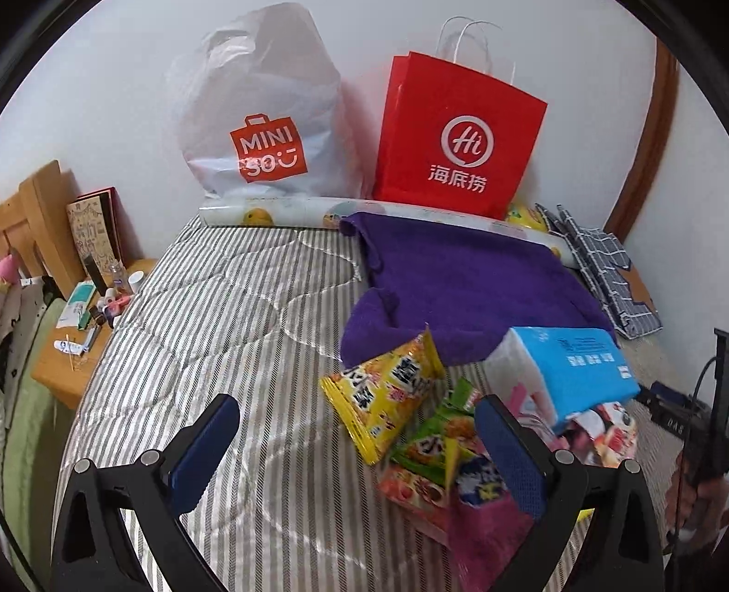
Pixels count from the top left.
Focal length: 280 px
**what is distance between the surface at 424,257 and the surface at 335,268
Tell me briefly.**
The distance from the surface at 424,257 to the surface at 335,268 is 118 mm.

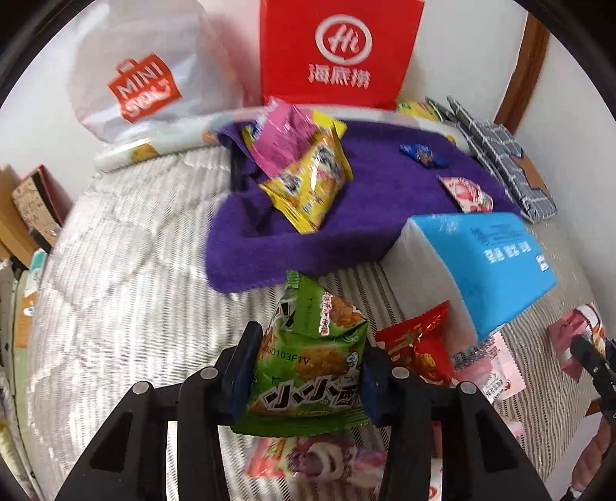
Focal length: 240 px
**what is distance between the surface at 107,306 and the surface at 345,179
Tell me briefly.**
The distance from the surface at 107,306 to the surface at 345,179 is 246 mm.

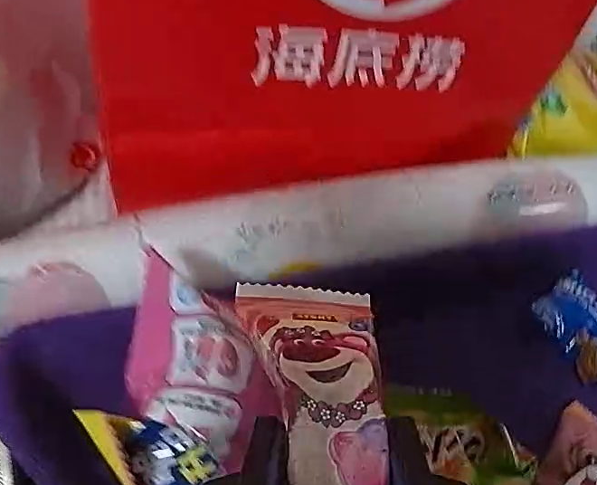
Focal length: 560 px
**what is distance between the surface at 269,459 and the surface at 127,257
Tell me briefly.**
The distance from the surface at 269,459 to the surface at 127,257 is 130 mm.

